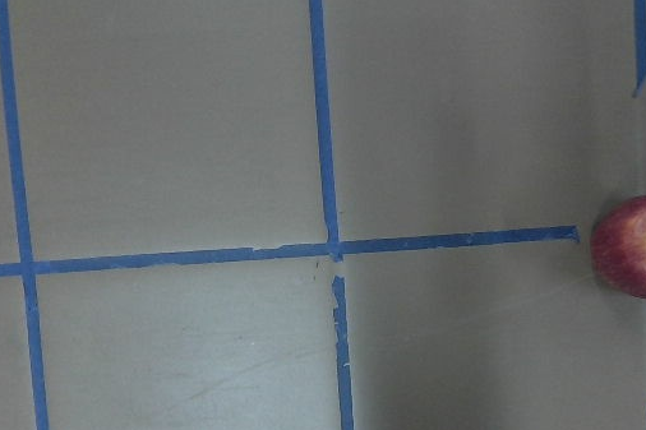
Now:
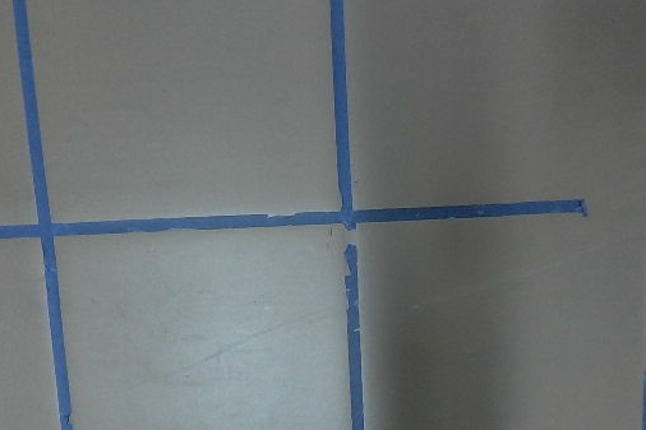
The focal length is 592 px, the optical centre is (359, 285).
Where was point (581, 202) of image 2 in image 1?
[572, 228]
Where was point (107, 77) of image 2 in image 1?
[91, 114]
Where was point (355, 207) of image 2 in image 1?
[341, 238]
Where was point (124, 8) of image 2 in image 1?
[108, 47]
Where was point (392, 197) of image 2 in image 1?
[379, 227]
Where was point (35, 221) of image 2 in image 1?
[16, 259]
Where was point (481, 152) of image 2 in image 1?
[468, 180]
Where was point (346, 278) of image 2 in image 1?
[334, 311]
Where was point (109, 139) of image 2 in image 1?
[92, 176]
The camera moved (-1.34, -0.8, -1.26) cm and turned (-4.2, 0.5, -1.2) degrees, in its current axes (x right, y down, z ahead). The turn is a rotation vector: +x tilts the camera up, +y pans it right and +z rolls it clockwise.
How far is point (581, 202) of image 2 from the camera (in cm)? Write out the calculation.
Match in image 1: (572, 228)
Lens distortion: small
With the camera's turn undone = (572, 228) rotated by (4.2, -0.5, 1.2) degrees = (570, 189)
Parallax in y = 189 - 202 = -13 px
Pixels from centre = 189 - 285 = -96 px
Depth = (focal length · move down - pixels from centre · move ahead) / parallax = (592 · (-0.8) - (-96) · (-1.26)) / (-13) = (-473.6 - 120.96) / (-13) = -594.56 / (-13) = 45.7 cm
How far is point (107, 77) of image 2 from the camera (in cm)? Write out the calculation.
Match in image 1: (91, 114)
Lens distortion: small
With the camera's turn undone = (91, 114) rotated by (4.2, -0.5, 1.2) degrees = (82, 59)
Parallax in x = 82 - 107 = -25 px
Pixels from centre = 82 - 359 = -277 px
Depth = (focal length · move right - pixels from centre · move ahead) / parallax = (592 · (-1.34) - (-277) · (-1.26)) / (-25) = (-793.28 - 349.02) / (-25) = -1142.3 / (-25) = 45.7 cm
